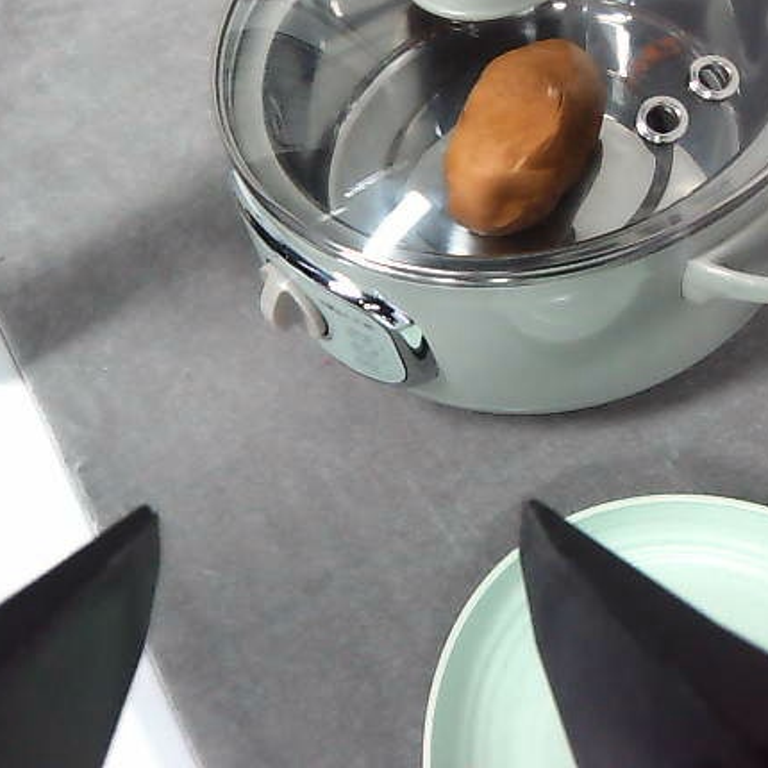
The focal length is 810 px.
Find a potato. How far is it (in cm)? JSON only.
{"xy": [522, 143], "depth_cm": 32.7}
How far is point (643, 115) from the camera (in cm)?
38.8
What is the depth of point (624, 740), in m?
0.09
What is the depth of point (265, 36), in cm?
36.4
